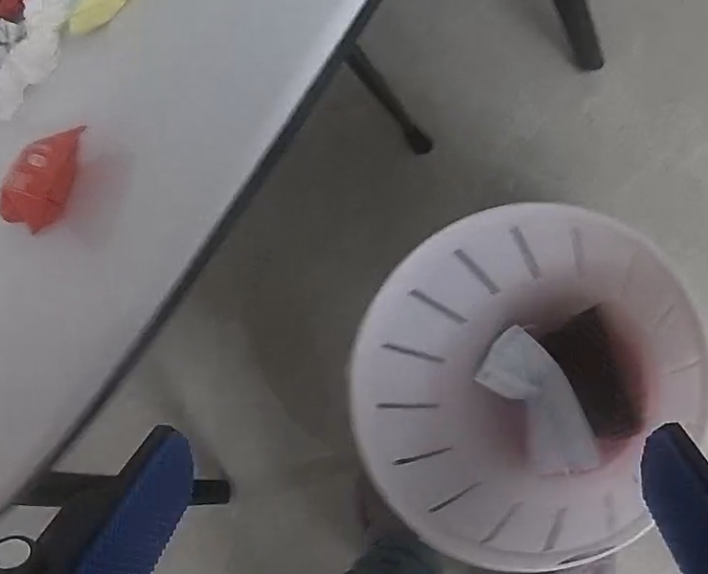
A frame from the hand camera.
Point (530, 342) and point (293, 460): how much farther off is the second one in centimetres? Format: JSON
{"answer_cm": 46.5}
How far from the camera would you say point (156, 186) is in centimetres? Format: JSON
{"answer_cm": 24.6}
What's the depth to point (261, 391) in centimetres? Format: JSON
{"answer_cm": 108.3}
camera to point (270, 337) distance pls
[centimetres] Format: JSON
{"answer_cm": 109.6}
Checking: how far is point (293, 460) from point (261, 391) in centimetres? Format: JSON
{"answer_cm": 14.3}
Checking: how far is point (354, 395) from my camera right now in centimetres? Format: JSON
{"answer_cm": 42.4}
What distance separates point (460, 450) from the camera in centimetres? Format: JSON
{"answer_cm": 51.5}
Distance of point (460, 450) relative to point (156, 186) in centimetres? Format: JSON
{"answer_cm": 37.6}
